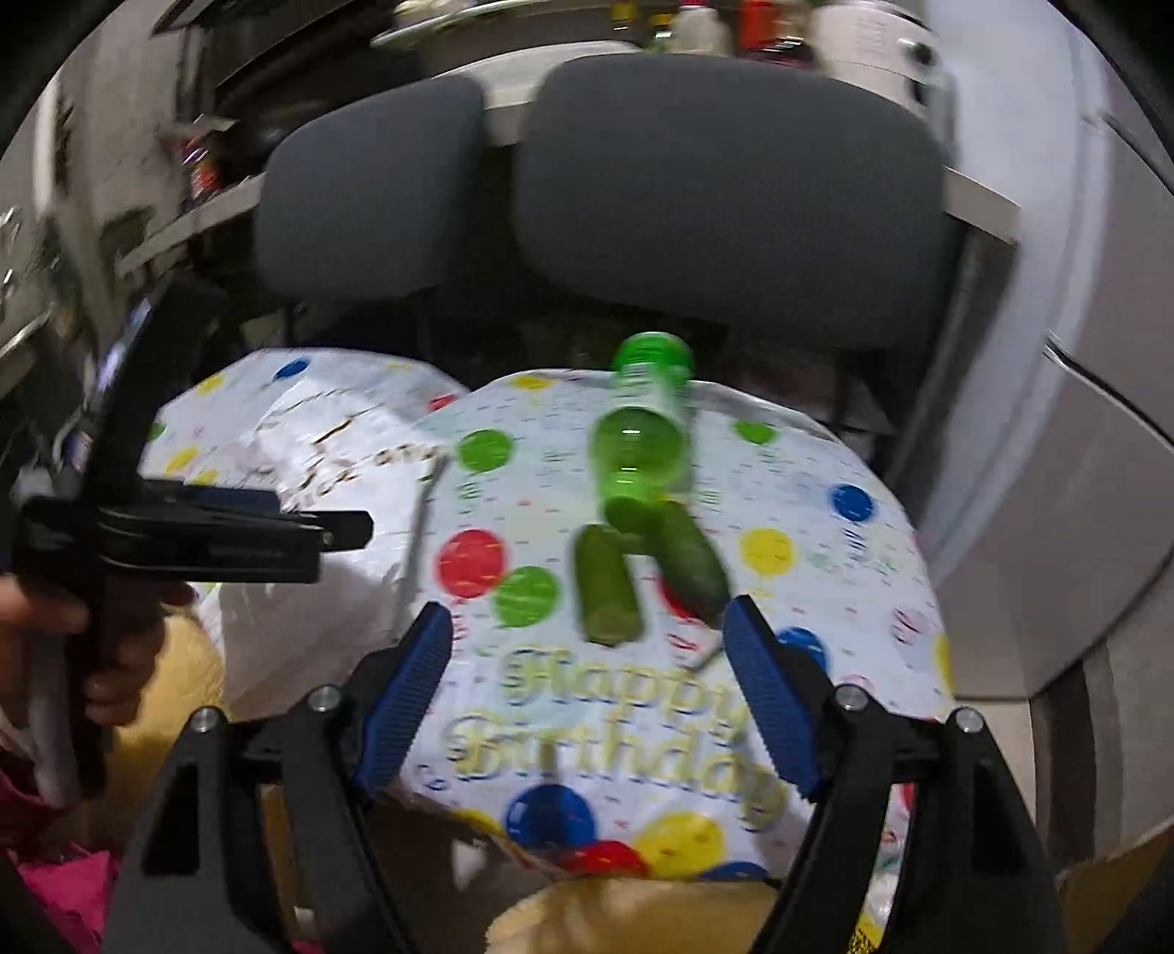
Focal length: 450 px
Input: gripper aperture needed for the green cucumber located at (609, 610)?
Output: 0.027 m
